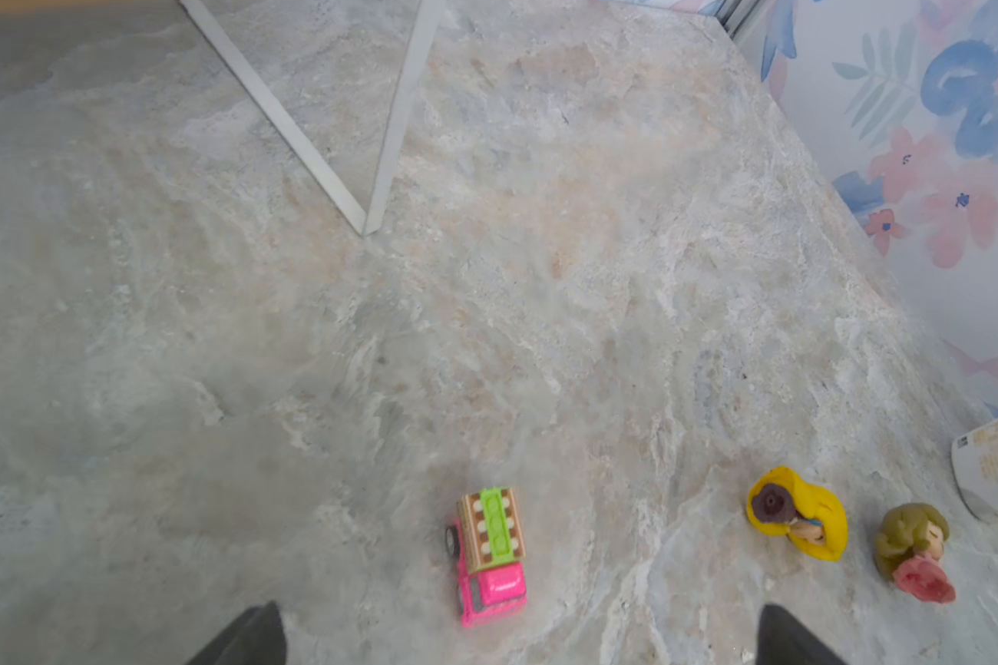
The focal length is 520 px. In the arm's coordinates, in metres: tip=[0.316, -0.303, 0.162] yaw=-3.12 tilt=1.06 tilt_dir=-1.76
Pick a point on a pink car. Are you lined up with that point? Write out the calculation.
Pink car: pixel (493, 590)
Spot straight below the gripper: (382, 661)
Gap right in the picture ~ 0.038 m
Gap up in the picture ~ 0.023 m
Picture right, in the arm's axes = (cos(yaw), sin(yaw)) = (cos(-3.12), sin(-3.12)) = (-1.000, -0.022)
Picture up, in the arm's axes = (-sin(yaw), cos(yaw)) = (0.022, -1.000)
Move = gap right * picture right + gap up * picture up = 0.038 * (-1.000, -0.022) + 0.023 * (0.022, -1.000) = (-0.037, -0.024) m
Goal = tip + move = (0.316, -0.303) + (-0.037, -0.024) = (0.279, -0.327) m
Distance to move = sqrt((-0.037)**2 + (-0.024)**2) = 0.044 m
Lined up (within 0.02 m)? 0.044 >= 0.02, so no
